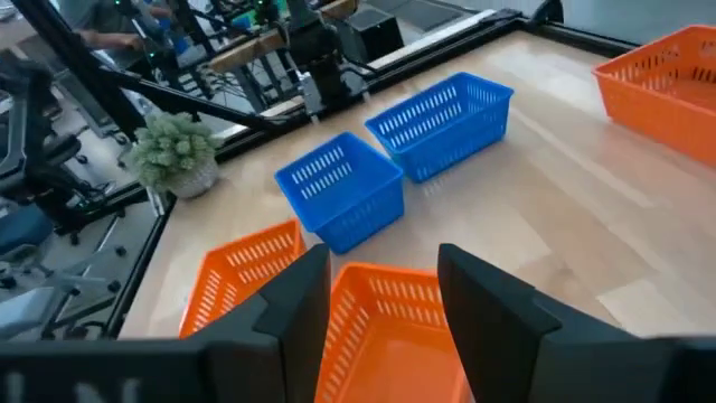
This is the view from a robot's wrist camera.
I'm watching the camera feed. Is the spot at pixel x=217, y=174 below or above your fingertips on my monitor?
above

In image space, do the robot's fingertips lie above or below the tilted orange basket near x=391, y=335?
above

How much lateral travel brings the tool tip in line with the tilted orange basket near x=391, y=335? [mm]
right: 18 millimetres

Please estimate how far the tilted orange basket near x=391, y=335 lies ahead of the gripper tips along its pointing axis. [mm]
125 millimetres

